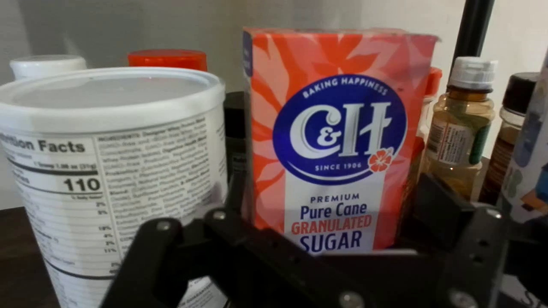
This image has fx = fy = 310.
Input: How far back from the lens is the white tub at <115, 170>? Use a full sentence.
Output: From the lens, the white tub at <115, 170> is about 12.1 cm away.
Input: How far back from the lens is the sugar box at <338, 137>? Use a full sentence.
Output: From the lens, the sugar box at <338, 137> is about 17.0 cm away.
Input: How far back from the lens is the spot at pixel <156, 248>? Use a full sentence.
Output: From the lens, the spot at pixel <156, 248> is about 9.6 cm away.
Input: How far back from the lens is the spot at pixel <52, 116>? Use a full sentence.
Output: From the lens, the spot at pixel <52, 116> is about 11.2 cm away.
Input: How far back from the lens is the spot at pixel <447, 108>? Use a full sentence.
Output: From the lens, the spot at pixel <447, 108> is about 25.0 cm away.
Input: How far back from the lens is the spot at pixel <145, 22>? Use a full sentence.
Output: From the lens, the spot at pixel <145, 22> is about 38.0 cm away.
